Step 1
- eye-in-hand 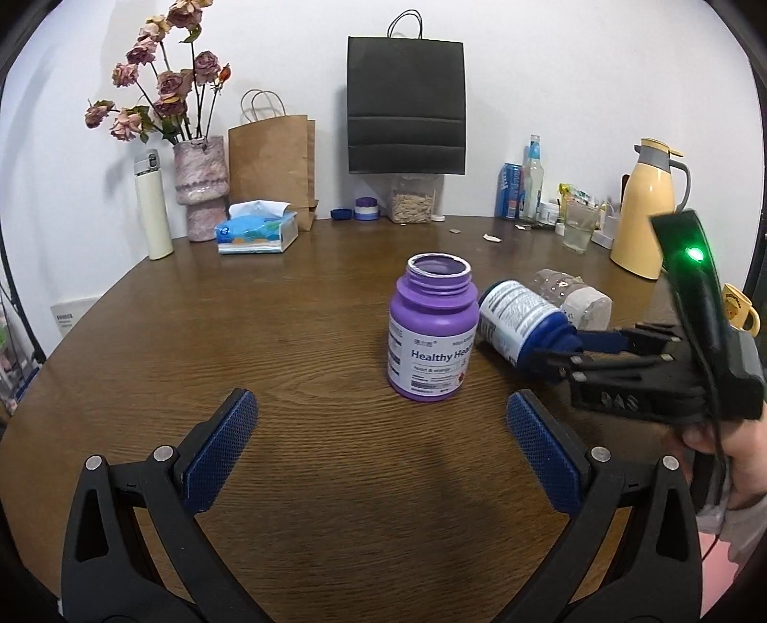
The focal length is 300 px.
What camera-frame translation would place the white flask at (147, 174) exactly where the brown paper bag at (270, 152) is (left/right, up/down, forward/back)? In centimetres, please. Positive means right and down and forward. [22.4, -7.3, 14.7]
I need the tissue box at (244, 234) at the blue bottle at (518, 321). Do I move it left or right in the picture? right
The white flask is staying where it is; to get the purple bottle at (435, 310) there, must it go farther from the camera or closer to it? farther
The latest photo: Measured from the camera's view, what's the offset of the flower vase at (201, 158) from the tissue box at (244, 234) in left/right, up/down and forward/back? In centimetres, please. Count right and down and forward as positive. [-14.2, -18.7, 1.6]
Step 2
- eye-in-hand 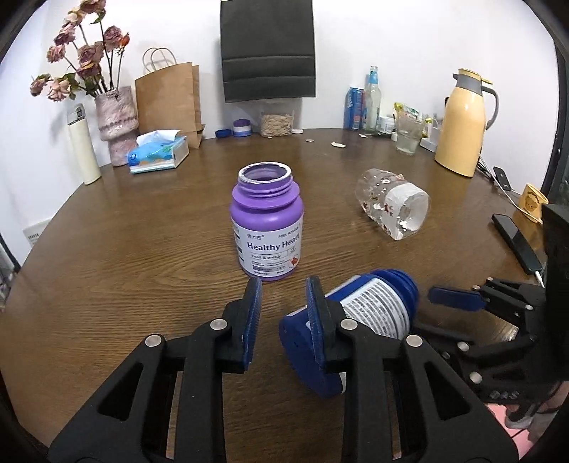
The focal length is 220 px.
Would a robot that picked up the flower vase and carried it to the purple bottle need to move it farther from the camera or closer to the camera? closer
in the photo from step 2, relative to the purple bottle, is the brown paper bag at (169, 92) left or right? left
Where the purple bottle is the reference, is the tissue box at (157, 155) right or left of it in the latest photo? left
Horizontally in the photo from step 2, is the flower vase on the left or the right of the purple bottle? left
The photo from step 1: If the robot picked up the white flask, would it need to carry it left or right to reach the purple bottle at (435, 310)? right
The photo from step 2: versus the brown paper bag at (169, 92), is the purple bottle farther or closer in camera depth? closer
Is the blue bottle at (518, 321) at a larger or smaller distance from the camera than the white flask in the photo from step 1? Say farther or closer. closer
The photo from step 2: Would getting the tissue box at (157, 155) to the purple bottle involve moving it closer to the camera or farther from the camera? closer
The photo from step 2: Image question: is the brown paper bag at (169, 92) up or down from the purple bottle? up
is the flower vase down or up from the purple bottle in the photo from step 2 up
